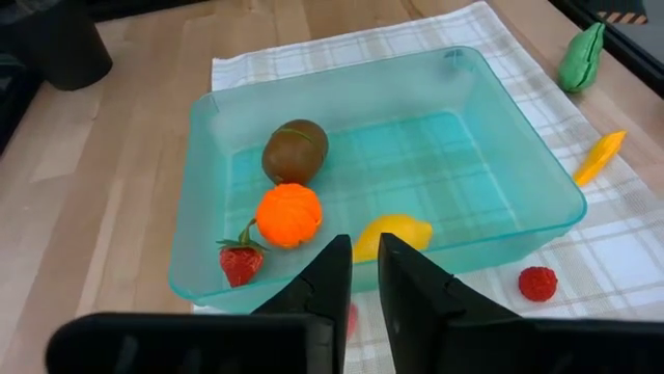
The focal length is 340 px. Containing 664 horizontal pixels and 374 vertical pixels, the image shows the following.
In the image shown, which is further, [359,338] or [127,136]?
[127,136]

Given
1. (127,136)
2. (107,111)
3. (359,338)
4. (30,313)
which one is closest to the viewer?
(359,338)

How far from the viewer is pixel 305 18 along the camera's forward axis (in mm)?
495

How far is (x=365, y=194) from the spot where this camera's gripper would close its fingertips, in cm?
18.9

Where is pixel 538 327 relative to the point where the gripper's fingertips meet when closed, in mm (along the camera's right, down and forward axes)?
(11, -5, -75)

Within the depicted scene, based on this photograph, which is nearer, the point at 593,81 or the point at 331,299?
the point at 331,299

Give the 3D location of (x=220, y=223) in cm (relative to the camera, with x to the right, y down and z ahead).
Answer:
(-9.8, 2.8, 28.7)

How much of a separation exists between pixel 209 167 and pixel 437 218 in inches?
7.82

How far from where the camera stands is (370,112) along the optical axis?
341mm

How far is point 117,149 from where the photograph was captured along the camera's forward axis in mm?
371

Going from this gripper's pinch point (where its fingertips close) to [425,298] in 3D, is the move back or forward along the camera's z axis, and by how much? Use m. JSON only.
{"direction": "back", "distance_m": 0.046}

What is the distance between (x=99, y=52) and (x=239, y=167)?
0.30 metres

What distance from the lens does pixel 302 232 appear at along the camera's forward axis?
257 millimetres

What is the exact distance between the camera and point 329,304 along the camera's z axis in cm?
6.2

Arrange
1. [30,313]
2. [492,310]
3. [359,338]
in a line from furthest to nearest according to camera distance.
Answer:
[30,313], [359,338], [492,310]

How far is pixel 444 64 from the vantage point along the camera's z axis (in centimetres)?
31.4

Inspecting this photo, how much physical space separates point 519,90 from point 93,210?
1.466 feet

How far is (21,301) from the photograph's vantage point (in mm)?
274

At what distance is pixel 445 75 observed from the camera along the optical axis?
321mm

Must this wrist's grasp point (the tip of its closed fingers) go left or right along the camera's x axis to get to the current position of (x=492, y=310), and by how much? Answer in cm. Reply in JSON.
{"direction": "right", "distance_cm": 1.8}

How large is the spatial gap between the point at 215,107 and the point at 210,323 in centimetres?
29.9

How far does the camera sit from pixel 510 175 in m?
0.28

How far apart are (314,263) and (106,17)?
0.69 m

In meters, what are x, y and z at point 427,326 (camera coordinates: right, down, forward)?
(0.017, 0.025, 0.062)

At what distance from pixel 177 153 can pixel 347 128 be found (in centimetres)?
18.2

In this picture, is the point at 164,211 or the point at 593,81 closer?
the point at 164,211

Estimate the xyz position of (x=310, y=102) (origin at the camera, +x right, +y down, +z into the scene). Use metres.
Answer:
(-0.023, -0.085, 0.323)
